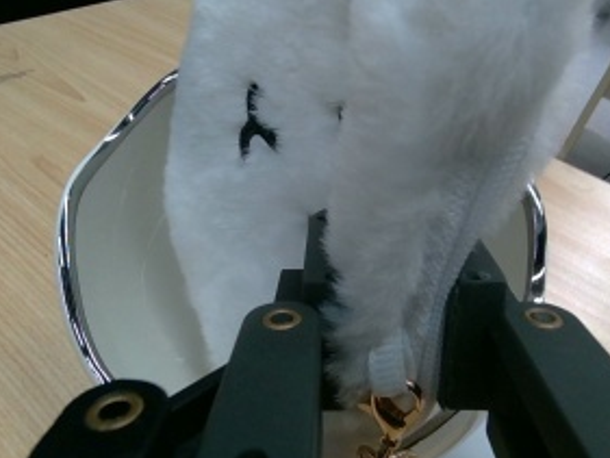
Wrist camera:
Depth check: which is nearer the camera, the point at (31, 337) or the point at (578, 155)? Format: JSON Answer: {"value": "point at (31, 337)"}
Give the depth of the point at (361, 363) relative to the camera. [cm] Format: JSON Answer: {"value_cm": 7.6}
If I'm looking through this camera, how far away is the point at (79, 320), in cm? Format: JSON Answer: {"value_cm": 11.7}
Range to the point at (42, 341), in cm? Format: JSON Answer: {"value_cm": 19.4}
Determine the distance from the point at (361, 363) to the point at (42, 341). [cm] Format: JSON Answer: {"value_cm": 16.4}
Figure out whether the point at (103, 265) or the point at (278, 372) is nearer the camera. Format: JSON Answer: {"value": "point at (278, 372)"}
